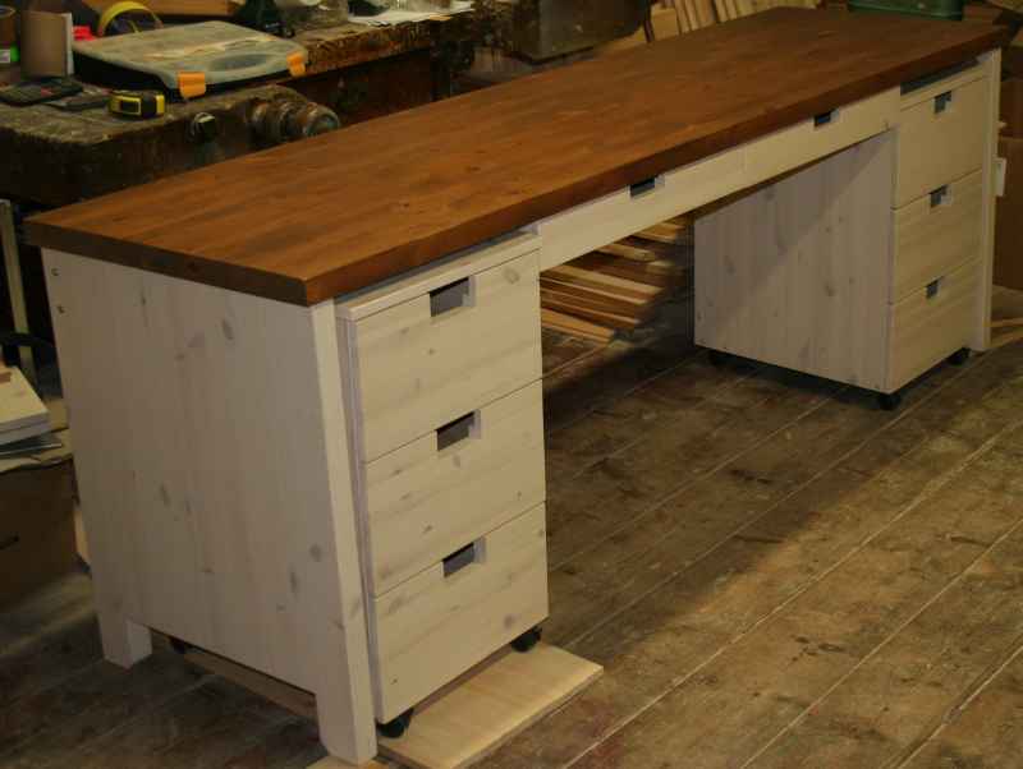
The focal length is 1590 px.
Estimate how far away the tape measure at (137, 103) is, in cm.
288.9
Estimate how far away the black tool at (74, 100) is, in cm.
298.2
